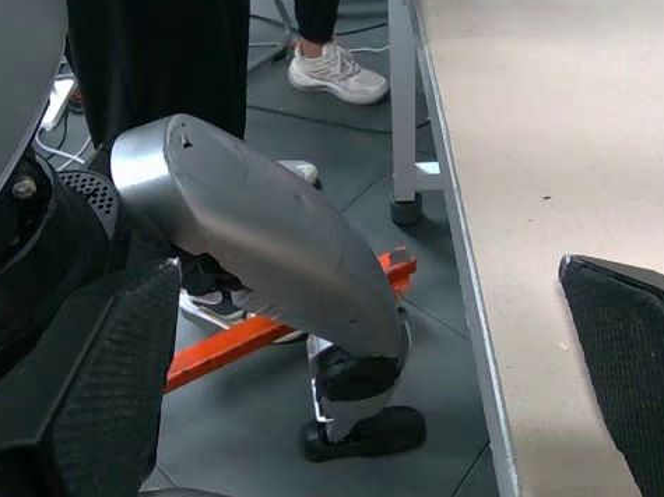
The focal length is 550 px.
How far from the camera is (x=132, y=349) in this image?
0.256ft

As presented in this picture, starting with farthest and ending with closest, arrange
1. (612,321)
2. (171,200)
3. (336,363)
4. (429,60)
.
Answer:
(336,363) > (171,200) > (429,60) > (612,321)

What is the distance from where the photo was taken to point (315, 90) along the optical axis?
1.398 metres

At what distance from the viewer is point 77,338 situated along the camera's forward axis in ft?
0.224

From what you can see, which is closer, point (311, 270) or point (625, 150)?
point (625, 150)

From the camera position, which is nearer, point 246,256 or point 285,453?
point 246,256

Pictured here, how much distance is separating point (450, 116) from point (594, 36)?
6.0 centimetres

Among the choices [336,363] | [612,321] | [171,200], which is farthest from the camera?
[336,363]

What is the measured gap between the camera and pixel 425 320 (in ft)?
3.105

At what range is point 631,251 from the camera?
0.387 ft

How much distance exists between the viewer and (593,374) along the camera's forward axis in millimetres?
95

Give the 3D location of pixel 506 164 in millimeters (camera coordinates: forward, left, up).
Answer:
(141, -45, 22)

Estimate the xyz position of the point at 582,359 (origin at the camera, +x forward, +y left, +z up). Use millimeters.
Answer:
(102, -45, -20)

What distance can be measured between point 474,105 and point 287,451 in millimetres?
801

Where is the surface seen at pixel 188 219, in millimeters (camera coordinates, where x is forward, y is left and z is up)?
(301, 79, 16)

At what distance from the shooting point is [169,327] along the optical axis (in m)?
0.096

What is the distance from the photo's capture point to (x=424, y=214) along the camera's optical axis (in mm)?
1097

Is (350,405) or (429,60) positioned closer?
(429,60)

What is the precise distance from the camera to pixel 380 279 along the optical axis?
18.61 inches

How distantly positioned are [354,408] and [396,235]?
19.53 inches

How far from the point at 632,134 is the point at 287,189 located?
0.246 metres

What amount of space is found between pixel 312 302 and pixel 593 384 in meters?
0.316
